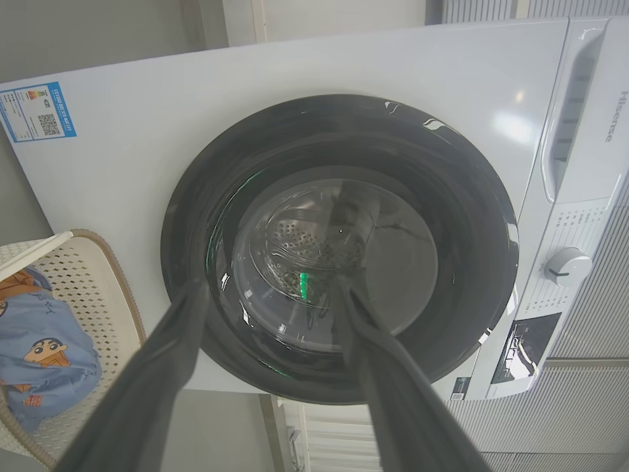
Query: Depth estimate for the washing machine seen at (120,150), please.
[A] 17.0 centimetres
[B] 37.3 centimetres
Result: B
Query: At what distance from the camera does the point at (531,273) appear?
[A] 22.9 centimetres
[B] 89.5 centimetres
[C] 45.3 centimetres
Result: C
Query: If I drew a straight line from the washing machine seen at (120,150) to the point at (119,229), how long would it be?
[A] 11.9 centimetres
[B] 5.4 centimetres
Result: A
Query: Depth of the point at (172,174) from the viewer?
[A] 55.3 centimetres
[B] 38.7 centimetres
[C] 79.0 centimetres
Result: B
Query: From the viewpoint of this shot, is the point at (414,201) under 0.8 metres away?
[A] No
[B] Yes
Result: B
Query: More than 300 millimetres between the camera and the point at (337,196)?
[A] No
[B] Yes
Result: B
